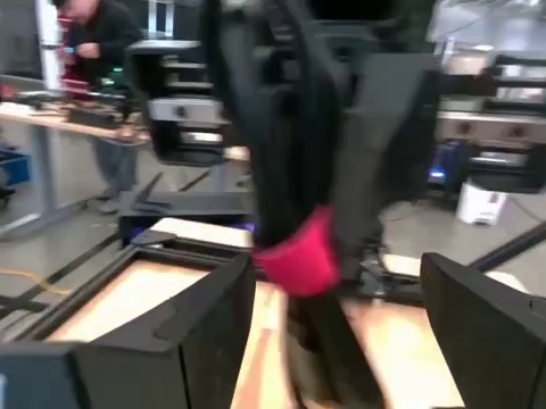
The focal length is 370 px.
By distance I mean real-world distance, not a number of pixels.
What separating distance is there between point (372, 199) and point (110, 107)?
6.994ft

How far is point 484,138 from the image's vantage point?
0.145 meters

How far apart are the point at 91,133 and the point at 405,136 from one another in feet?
6.696

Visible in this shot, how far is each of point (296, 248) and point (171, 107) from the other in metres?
0.109

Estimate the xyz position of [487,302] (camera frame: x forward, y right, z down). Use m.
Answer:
(0.070, 0.044, 0.020)

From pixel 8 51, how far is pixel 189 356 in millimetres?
5303

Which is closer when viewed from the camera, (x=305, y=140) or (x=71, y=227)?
(x=305, y=140)

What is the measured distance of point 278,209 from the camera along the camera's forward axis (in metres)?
0.085

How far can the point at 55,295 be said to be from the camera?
1.854m

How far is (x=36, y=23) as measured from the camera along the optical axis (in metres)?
4.338

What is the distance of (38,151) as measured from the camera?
2.460m

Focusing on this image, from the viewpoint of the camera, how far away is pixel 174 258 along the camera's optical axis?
650 mm

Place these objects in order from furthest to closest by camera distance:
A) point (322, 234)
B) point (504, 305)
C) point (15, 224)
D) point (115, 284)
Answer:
1. point (15, 224)
2. point (115, 284)
3. point (322, 234)
4. point (504, 305)

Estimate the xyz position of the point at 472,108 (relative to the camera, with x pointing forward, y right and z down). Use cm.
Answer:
(14.5, 8.3, -4.0)

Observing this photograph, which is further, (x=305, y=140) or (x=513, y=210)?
(x=513, y=210)

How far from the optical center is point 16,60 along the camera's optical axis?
14.171 feet

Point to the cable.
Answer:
(305,227)

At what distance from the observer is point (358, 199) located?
0.313ft
